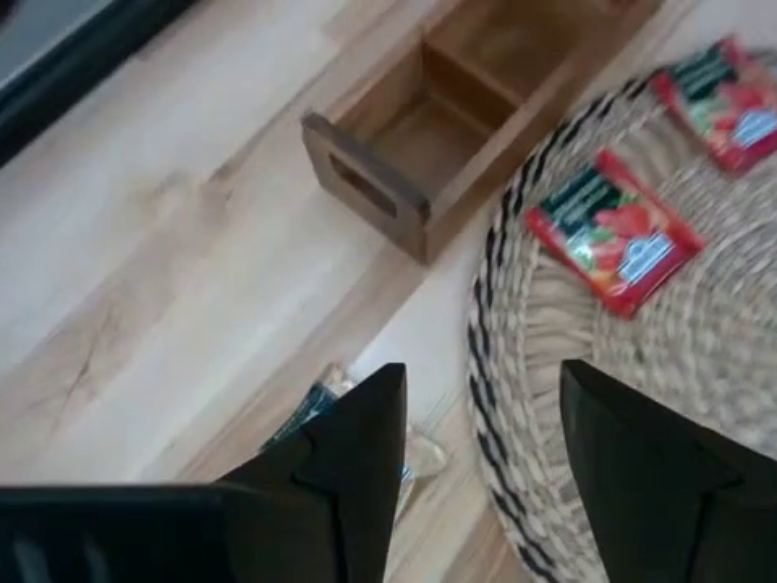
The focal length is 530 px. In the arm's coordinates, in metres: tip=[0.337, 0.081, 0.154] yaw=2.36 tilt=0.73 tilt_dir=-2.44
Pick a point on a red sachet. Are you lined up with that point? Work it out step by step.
Red sachet: pixel (620, 237)
Going straight down, the gripper lands at: (437, 458)
Offset right in the picture ≈ 0.097 m
Offset up in the picture ≈ 0.111 m
Picture right, in the arm's axes = (cos(yaw), sin(yaw)) = (cos(2.36), sin(2.36)) = (-0.710, 0.704)
Picture up, in the arm's axes = (-sin(yaw), cos(yaw)) = (-0.704, -0.710)
Move = offset right × picture right + offset up × picture up = 0.097 × (-0.710, 0.704) + 0.111 × (-0.704, -0.710) = (-0.147, -0.011) m
Target = tip + move = (0.337, 0.081) + (-0.147, -0.011) = (0.190, 0.070) m
Distance to move = √((-0.147)² + (-0.011)²) = 0.147 m
Lined up (within 0.02 m)? 0.147 ≥ 0.02, so no
